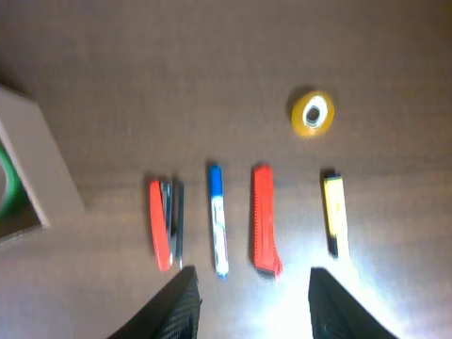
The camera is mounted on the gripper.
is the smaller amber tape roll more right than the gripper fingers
yes
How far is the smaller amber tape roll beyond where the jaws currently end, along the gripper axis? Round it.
34 cm
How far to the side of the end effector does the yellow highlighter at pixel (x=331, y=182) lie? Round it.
10 cm right
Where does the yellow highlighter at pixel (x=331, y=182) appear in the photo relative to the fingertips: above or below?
above
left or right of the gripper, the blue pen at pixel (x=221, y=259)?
left
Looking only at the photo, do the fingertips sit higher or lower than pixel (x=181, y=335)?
higher
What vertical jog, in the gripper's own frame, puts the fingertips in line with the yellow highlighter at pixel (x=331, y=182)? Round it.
12 cm down
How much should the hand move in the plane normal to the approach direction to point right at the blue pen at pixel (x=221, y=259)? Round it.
4 cm left, 19 cm down
